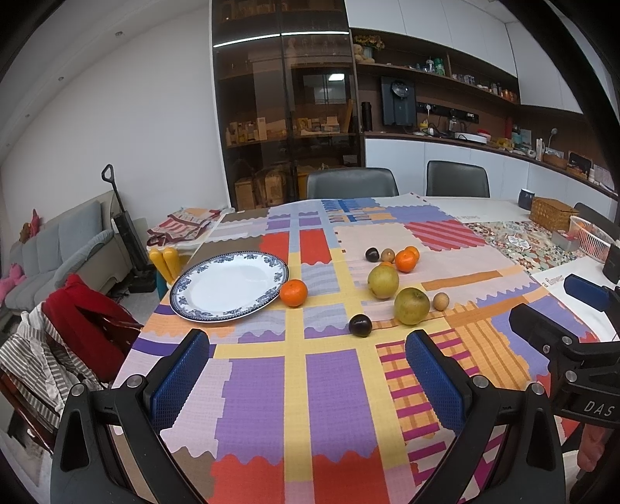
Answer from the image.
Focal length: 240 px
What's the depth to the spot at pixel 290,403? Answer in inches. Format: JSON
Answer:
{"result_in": 8.4}
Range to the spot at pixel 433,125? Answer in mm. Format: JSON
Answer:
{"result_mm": 1446}
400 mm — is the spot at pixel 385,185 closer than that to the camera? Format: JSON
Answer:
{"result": false}
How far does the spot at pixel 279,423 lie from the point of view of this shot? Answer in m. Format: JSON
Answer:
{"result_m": 0.194}
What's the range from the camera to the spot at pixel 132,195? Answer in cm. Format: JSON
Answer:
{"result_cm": 156.4}
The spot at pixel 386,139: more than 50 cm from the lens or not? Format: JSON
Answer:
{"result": true}
